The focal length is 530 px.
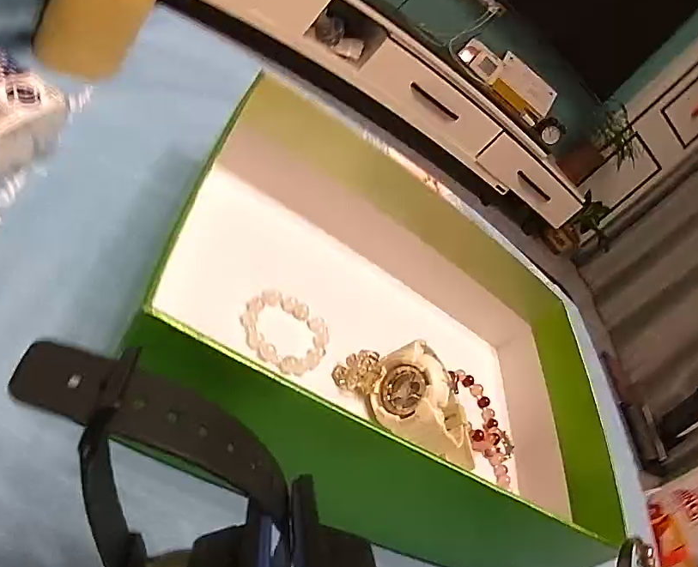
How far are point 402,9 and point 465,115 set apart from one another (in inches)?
19.84

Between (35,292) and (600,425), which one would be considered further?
(600,425)

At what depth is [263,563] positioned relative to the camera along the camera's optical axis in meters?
0.083

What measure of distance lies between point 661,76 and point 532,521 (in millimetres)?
2652

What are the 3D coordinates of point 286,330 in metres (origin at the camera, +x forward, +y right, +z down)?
(0.273, -0.033, 0.024)

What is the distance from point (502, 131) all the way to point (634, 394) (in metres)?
1.331

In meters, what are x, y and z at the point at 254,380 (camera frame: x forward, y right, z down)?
(0.143, -0.026, 0.027)

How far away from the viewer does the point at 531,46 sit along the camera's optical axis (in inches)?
79.58

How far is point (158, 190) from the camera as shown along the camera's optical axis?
0.278m

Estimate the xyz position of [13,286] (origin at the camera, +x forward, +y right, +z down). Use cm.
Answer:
(18.3, -13.4, -0.2)

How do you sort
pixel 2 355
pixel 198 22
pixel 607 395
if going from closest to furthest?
pixel 2 355
pixel 607 395
pixel 198 22

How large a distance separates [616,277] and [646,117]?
878 mm

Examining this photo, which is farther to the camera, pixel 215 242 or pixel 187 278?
pixel 215 242

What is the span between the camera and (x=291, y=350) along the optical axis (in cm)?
26.6

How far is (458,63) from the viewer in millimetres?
1911

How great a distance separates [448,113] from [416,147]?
0.681 feet

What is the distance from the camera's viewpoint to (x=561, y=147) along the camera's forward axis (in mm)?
2330

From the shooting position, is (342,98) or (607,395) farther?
(342,98)

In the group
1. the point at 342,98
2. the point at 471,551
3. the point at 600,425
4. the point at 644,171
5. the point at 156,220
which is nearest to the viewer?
the point at 471,551

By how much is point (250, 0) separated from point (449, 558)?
1743 millimetres

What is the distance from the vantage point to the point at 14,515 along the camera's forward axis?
0.132 m

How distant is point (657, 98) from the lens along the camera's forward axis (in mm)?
2181

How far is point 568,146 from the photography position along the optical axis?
2.336m
